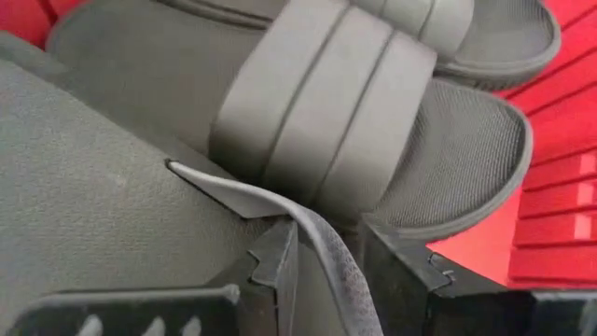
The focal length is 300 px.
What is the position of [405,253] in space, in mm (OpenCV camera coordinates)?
(26, 20, 74)

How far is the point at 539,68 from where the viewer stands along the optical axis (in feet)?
0.531

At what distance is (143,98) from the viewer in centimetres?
15.3

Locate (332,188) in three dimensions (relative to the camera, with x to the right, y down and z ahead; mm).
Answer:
(12, 7, 118)

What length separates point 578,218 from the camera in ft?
0.797

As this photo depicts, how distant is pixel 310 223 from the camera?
0.099 m

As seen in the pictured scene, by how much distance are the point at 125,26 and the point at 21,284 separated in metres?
0.135

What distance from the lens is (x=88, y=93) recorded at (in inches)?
4.82

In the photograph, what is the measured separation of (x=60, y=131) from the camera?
112 millimetres

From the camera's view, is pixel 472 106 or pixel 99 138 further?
pixel 472 106

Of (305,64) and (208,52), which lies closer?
(305,64)

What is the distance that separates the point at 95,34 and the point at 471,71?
19.9 cm

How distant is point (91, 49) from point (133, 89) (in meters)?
0.033

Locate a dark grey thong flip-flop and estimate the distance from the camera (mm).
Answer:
(94, 195), 110 mm

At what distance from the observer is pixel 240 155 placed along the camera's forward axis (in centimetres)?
12.1

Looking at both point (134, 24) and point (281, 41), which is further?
point (134, 24)

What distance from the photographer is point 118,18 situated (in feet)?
0.543

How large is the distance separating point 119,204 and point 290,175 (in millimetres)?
65
